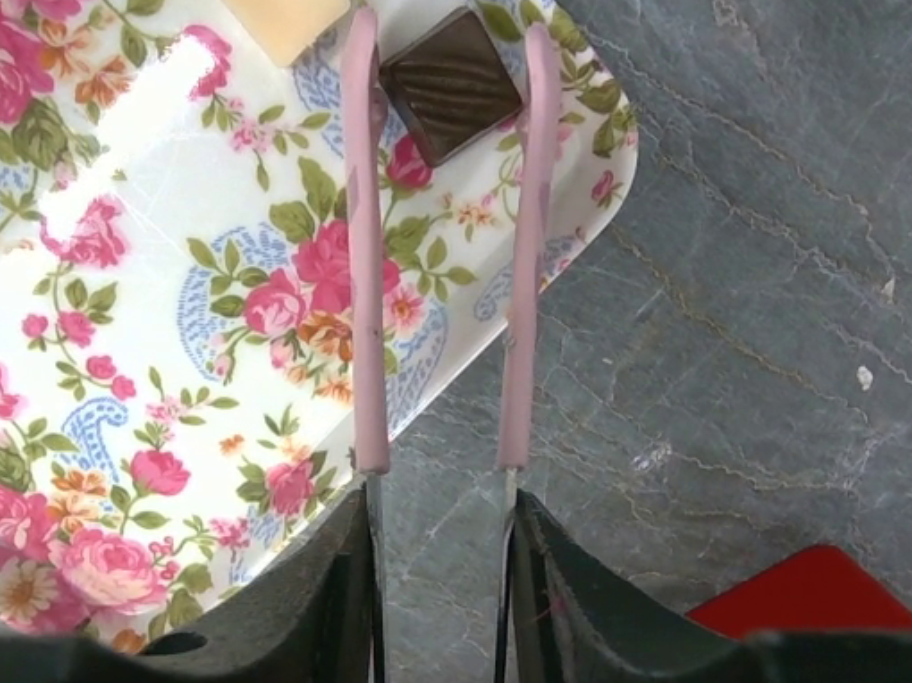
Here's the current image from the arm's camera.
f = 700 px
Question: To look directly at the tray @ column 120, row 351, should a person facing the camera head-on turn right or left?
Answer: right

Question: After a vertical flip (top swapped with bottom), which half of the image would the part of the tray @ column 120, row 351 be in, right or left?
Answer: left

